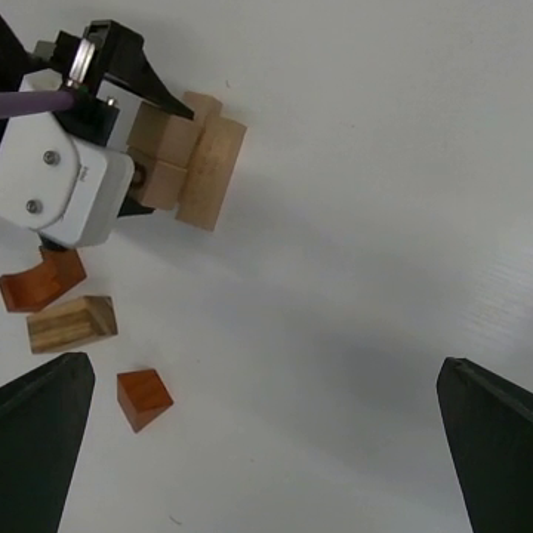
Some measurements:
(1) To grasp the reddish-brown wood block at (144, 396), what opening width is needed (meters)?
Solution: Roughly 0.03 m.
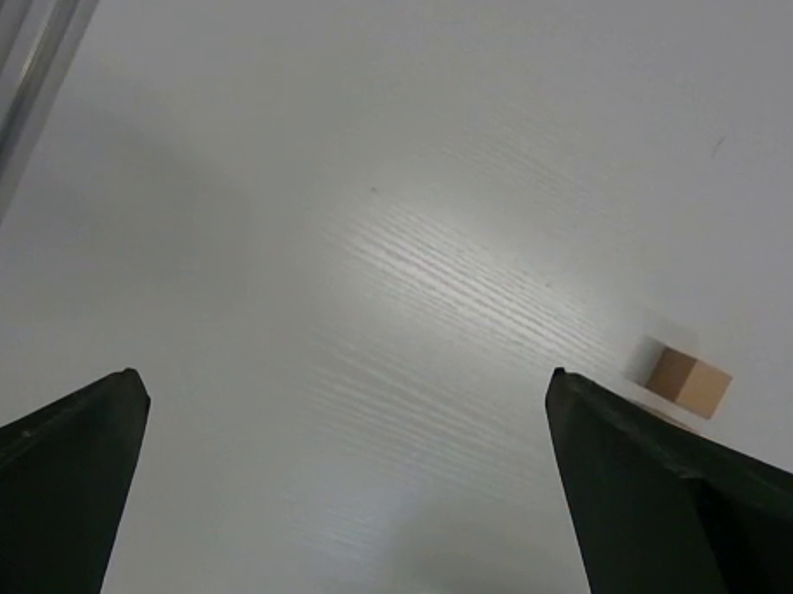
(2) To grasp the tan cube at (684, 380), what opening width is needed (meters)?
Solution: Roughly 0.03 m.
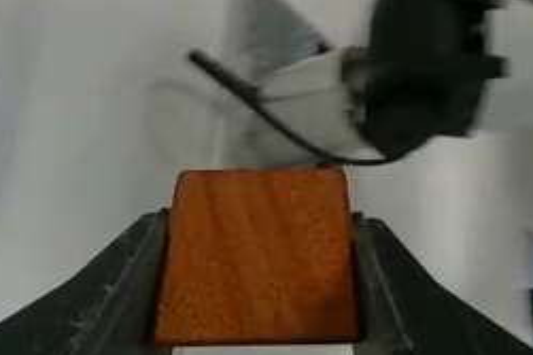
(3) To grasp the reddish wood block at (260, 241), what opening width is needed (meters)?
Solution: Roughly 0.03 m.
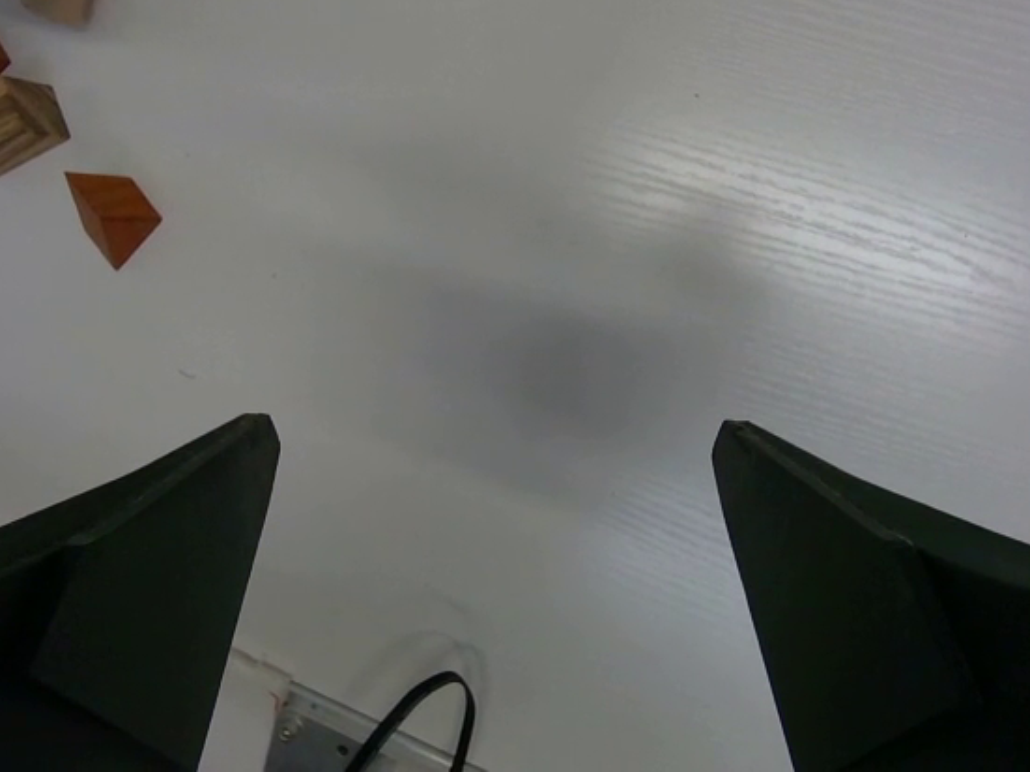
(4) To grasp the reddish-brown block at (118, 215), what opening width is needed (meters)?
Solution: Roughly 0.04 m.
